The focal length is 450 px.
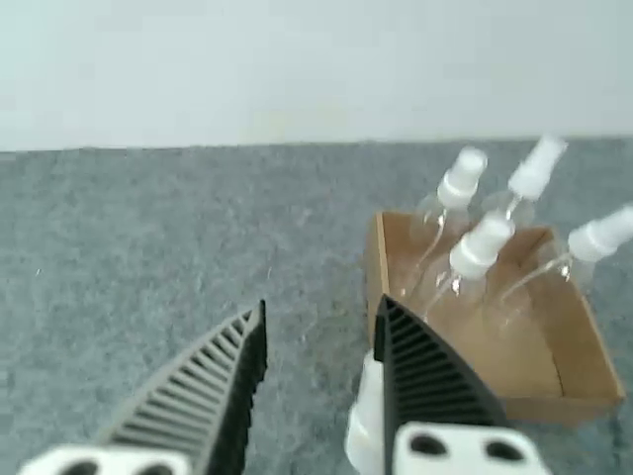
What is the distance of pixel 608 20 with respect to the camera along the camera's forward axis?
52.0cm

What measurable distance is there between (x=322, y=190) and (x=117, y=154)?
23.4 centimetres

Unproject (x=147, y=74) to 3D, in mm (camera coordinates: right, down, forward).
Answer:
(-190, -189, 508)

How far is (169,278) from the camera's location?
0.41 m

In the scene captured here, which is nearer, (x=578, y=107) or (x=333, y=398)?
(x=333, y=398)

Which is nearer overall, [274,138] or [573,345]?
[573,345]

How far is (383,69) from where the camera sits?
540 millimetres

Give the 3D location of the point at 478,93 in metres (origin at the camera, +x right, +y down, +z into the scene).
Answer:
(0.213, -0.194, 0.586)

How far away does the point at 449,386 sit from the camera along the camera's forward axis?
0.09 metres

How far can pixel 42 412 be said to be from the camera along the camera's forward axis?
32.0cm

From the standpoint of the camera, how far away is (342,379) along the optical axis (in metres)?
0.36

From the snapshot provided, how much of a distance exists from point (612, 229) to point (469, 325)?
157mm

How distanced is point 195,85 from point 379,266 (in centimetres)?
32.0

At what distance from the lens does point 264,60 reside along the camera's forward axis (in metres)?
0.51

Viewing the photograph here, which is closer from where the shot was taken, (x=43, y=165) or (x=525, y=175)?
(x=525, y=175)

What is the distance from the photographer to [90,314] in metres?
0.37

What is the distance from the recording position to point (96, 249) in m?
0.42

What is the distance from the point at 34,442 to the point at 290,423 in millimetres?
178

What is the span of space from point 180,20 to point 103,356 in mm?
335

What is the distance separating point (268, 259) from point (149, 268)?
10.9 centimetres

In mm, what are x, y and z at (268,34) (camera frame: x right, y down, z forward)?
(-51, -224, 484)
